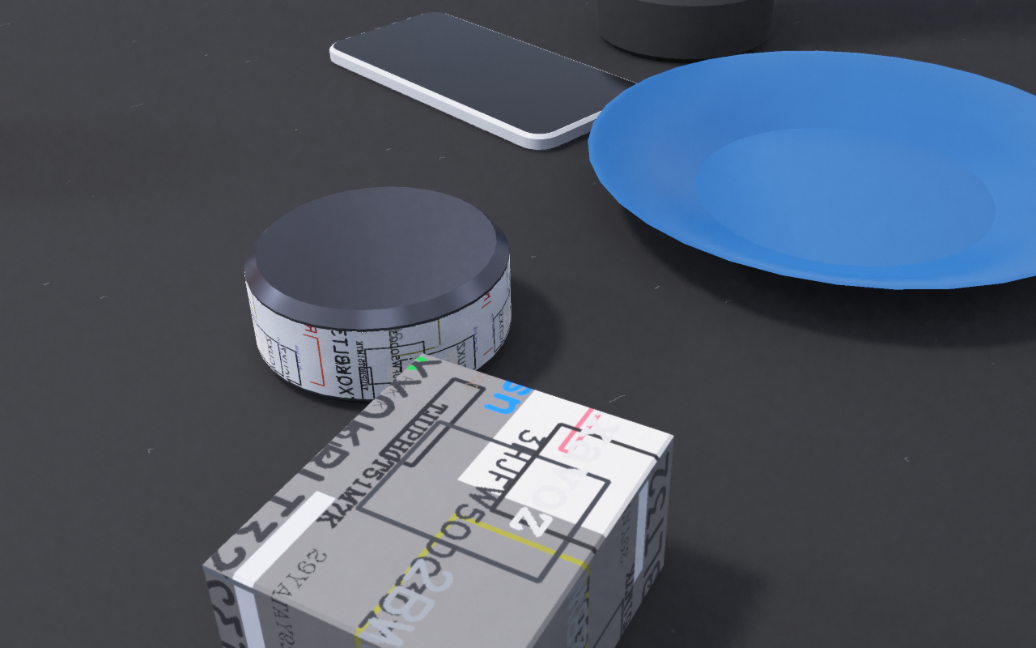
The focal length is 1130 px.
Between the point at (x=653, y=311) and the plate at (x=831, y=167), the one that lies farther from the camera is the plate at (x=831, y=167).
Between the can at (x=377, y=289) and the point at (x=236, y=285), the one that lies farther from the camera is the point at (x=236, y=285).
Between the phone at (x=483, y=78) and the point at (x=321, y=283), the one that lies farther from the camera is the phone at (x=483, y=78).
Between the point at (x=430, y=633) and the point at (x=418, y=414), the one that lies farther from the camera is the point at (x=418, y=414).
Between the point at (x=778, y=193) and the point at (x=345, y=224), the one that lies farther from the camera is the point at (x=778, y=193).
The 3D distance between the phone at (x=483, y=78) and the can at (x=377, y=289) comes to 23 cm.
